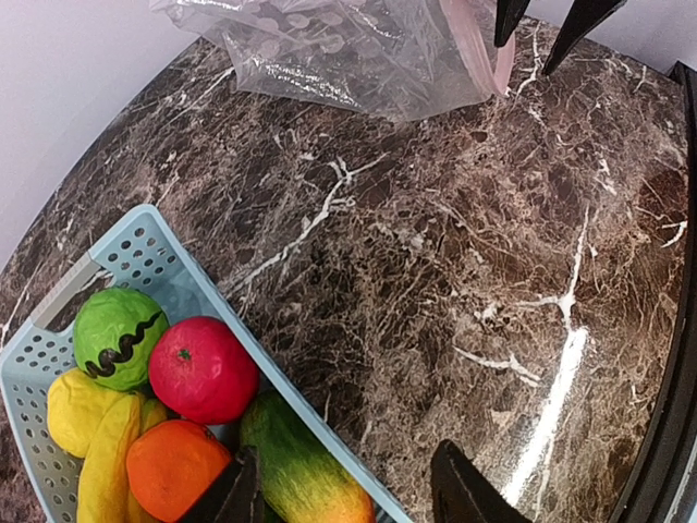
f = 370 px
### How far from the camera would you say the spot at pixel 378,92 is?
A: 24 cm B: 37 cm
B

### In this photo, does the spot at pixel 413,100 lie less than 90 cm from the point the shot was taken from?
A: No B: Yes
B

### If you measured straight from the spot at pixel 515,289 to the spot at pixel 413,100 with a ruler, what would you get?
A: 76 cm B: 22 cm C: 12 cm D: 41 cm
B

